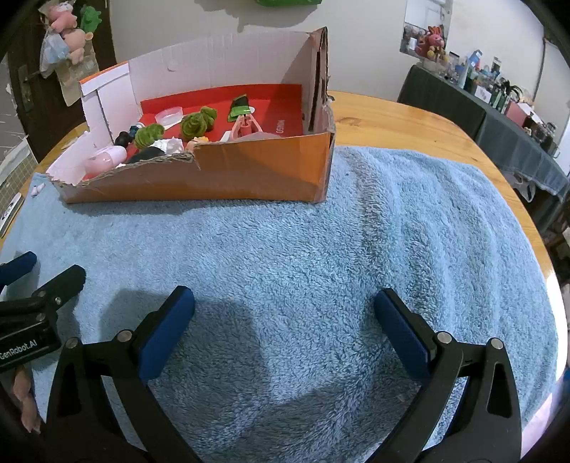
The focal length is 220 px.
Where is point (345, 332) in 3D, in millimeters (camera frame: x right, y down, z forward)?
(31, 52, 96)

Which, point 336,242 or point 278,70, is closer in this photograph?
point 336,242

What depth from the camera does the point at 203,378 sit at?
0.08 metres

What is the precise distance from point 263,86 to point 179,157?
0.22m

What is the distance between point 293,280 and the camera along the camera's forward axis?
0.382ft

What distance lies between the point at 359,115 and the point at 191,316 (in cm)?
31.4

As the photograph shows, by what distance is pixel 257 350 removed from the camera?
0.09 metres

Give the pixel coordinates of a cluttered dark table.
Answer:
(499, 118)

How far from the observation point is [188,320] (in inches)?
3.77

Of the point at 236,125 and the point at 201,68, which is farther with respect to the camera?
the point at 201,68

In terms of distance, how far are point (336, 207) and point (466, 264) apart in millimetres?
109

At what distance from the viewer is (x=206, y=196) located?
0.480 ft

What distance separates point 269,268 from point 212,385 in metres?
0.07

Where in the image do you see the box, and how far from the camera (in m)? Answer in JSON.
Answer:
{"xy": [249, 177], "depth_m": 0.127}

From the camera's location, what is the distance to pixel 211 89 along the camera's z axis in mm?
256

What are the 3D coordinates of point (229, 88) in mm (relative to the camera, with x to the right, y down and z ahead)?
(-75, -194, 257)

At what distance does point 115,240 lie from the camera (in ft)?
0.43

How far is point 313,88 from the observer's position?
19.2cm

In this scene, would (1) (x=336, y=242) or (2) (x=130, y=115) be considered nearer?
(1) (x=336, y=242)
